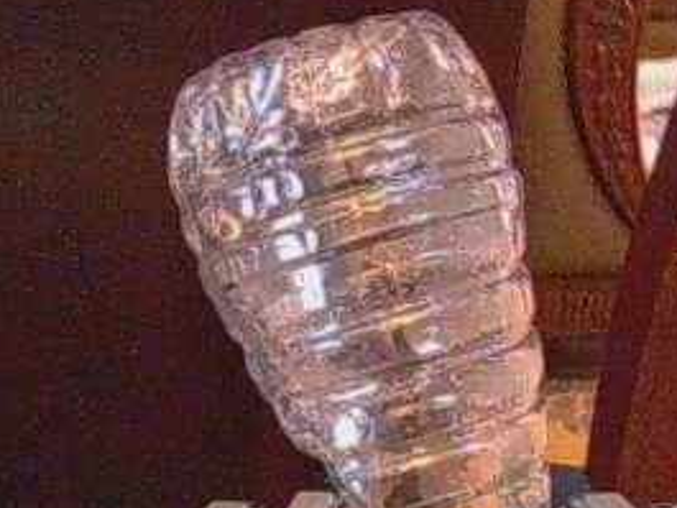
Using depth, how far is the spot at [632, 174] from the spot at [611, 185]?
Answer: ~2.7 centimetres
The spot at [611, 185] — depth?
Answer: ~120.1 centimetres
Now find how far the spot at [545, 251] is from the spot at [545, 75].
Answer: ~21.9 centimetres
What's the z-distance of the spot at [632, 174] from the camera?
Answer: ~119.7 centimetres
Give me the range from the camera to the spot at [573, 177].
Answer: ~119.8 centimetres
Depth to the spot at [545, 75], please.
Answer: ~115.1 centimetres
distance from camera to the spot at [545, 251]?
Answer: ~122.9 centimetres
